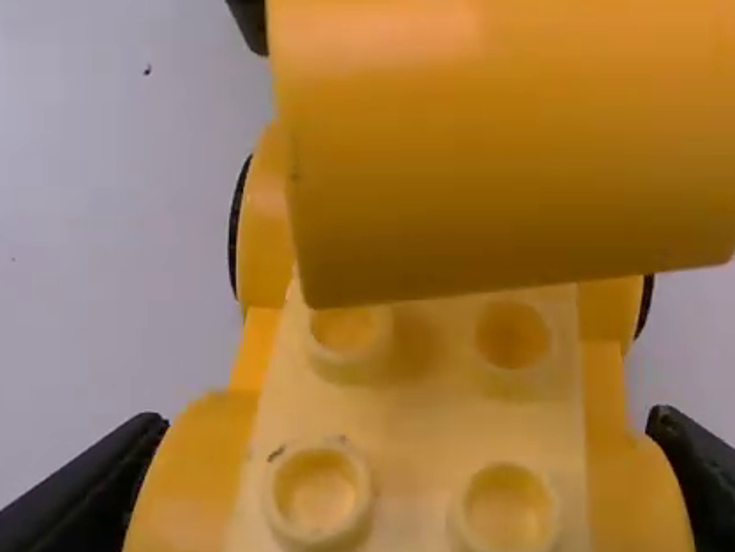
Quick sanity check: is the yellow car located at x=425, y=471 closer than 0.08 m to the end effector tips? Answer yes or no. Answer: yes
